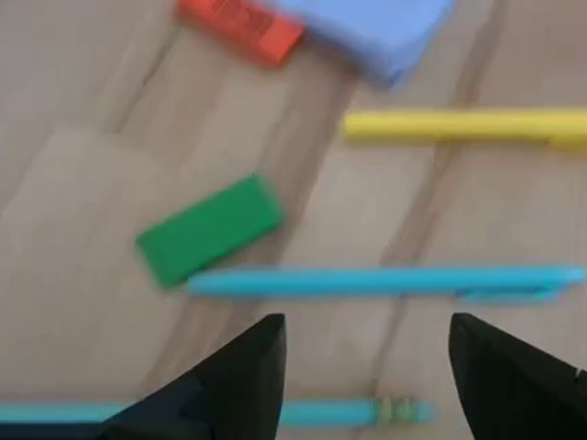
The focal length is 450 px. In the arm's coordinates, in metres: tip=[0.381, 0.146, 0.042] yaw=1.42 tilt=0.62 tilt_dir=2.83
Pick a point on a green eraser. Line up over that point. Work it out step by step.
Green eraser: at (210, 229)
Spot straight below the gripper: (339, 340)
Error right in the picture ≈ -0.045 m
Error up in the picture ≈ 0.037 m
Picture right, in the arm's axes = (cos(yaw), sin(yaw)) = (cos(1.42), sin(1.42)) = (0.150, 0.989)
Picture up, in the arm's axes = (-sin(yaw), cos(yaw)) = (-0.989, 0.150)
Move = error right × picture right + error up × picture up = -0.045 × (0.150, 0.989) + 0.037 × (-0.989, 0.150) = (-0.043, -0.039) m
Target = tip + move = (0.381, 0.146) + (-0.043, -0.039) = (0.338, 0.107) m
Length of the move = √((-0.043)² + (-0.039)²) = 0.058 m
Lined up to begin with (within 0.02 m)? 0.058 ≥ 0.02, so no
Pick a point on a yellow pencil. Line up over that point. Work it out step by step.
Yellow pencil: at (504, 128)
Spot straight below the gripper: (339, 340)
Error right in the picture ≈ 0.066 m
Error up in the picture ≈ 0.081 m
Picture right, in the arm's axes = (cos(yaw), sin(yaw)) = (cos(1.42), sin(1.42)) = (0.150, 0.989)
Picture up, in the arm's axes = (-sin(yaw), cos(yaw)) = (-0.989, 0.150)
Move = error right × picture right + error up × picture up = 0.066 × (0.150, 0.989) + 0.081 × (-0.989, 0.150) = (-0.070, 0.077) m
Target = tip + move = (0.381, 0.146) + (-0.070, 0.077) = (0.311, 0.223) m
Length of the move = √((-0.070)² + 0.077²) = 0.104 m
Lined up to begin with (within 0.02 m)? 0.104 ≥ 0.02, so no
